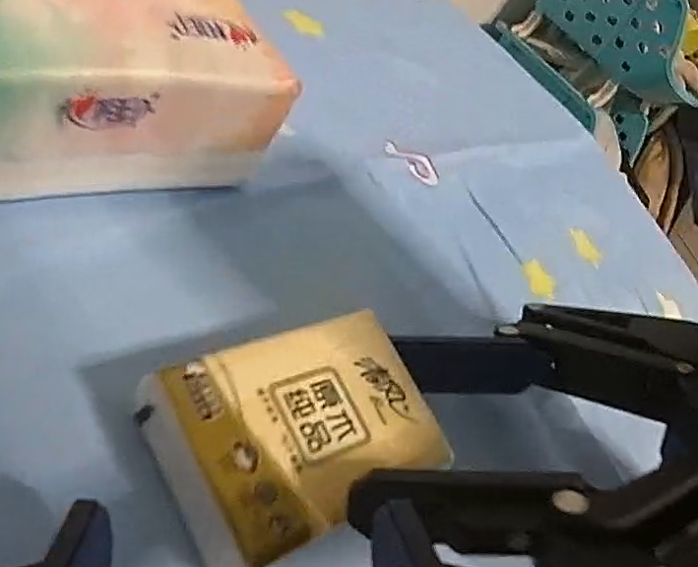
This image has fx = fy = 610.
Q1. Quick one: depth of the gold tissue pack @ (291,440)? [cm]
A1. Around 13.6 centimeters

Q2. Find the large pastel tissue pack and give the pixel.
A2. (65,75)

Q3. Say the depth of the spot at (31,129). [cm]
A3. Around 14.0 centimeters

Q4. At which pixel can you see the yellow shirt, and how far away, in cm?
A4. I don't see the yellow shirt anywhere in the frame.

